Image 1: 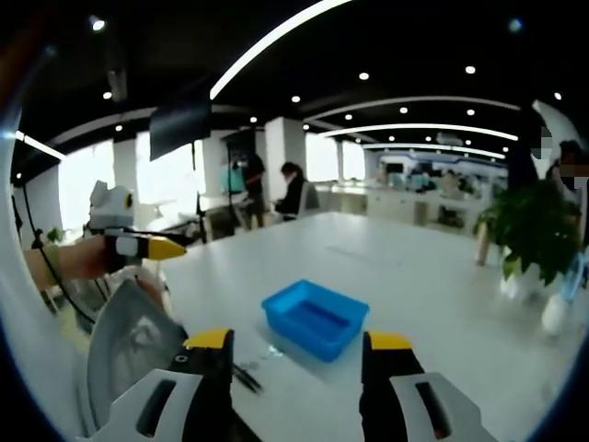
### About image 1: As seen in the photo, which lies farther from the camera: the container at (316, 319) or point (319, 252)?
Point (319, 252) is the more distant one.

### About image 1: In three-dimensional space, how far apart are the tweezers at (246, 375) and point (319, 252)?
Best guess: 53 cm.

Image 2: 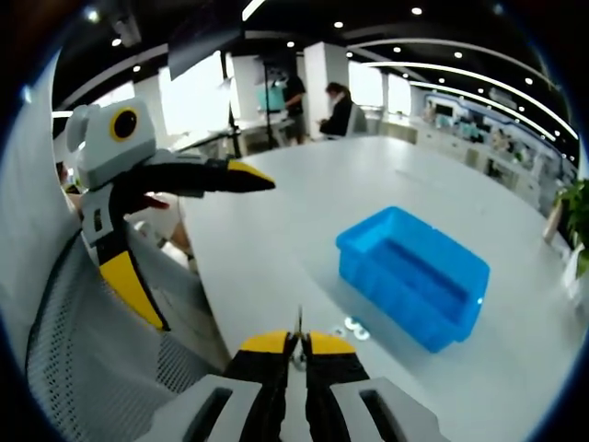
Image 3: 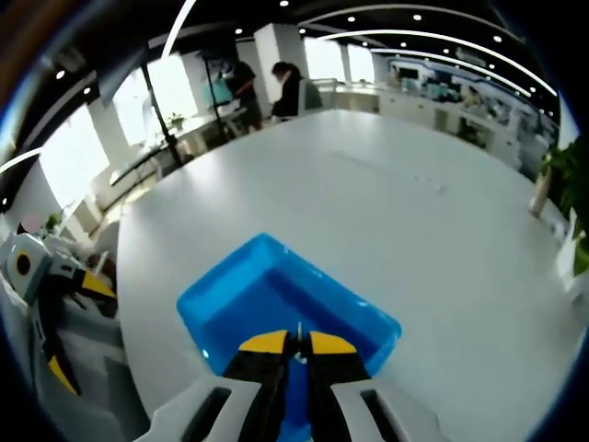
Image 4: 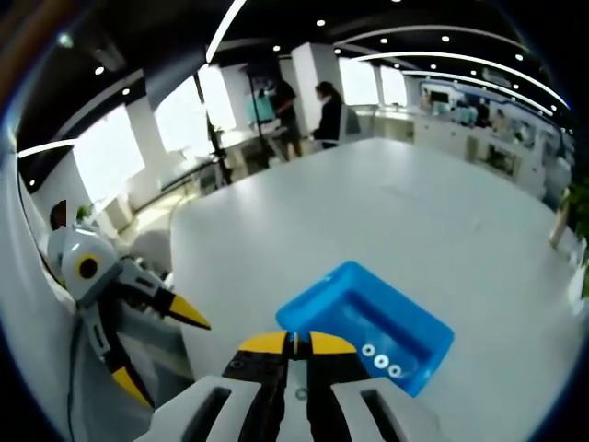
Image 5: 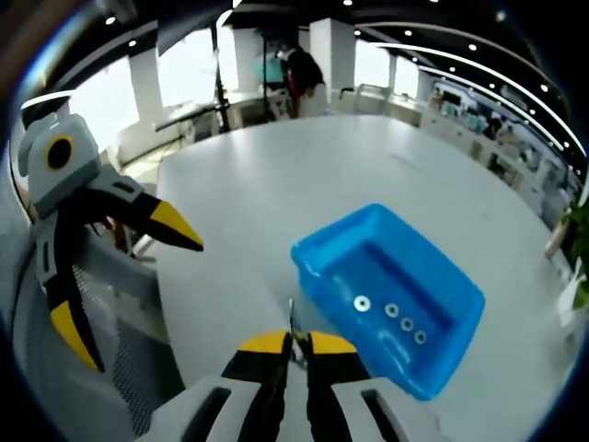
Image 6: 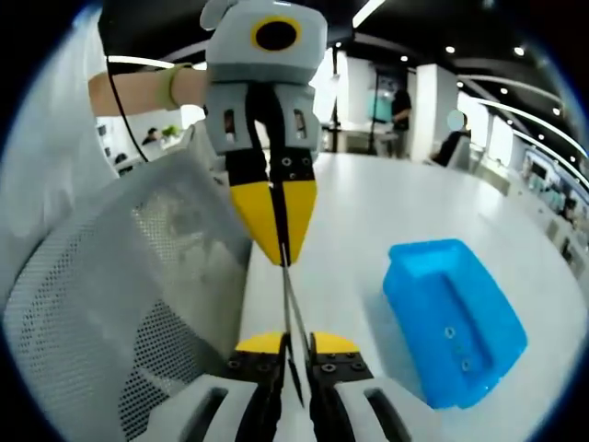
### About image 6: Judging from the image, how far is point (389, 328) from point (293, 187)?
Straight line: 16 cm.

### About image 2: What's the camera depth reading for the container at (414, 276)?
About 21 cm.

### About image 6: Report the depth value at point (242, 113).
10 cm, roughly.

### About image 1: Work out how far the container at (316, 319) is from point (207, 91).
~108 cm

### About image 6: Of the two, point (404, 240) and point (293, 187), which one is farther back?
That would be point (404, 240).

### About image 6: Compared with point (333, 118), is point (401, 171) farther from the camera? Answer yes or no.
no

